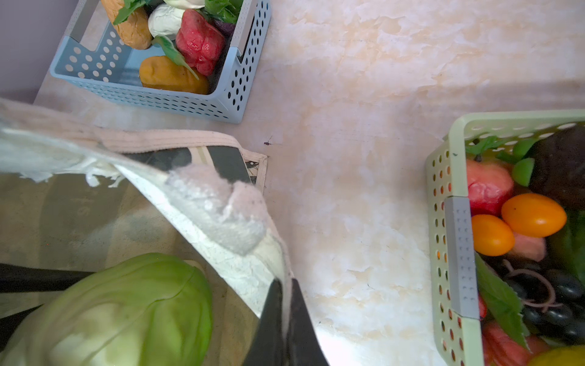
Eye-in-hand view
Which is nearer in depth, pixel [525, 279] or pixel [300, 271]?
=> pixel [525, 279]
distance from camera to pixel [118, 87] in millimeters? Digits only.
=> 269
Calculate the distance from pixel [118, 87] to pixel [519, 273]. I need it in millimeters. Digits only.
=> 460
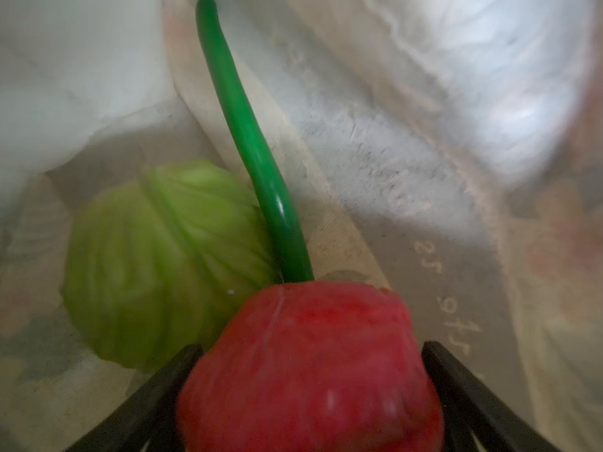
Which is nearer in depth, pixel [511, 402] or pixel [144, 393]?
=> pixel [144, 393]
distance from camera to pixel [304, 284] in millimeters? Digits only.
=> 95
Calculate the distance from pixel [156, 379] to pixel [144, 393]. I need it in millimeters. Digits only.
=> 5
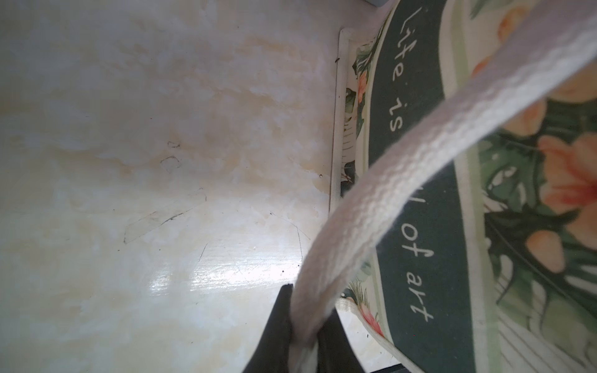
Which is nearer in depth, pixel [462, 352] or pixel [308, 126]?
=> pixel [462, 352]
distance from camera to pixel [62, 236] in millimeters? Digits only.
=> 155
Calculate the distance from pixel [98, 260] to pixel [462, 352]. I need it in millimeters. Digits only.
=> 250
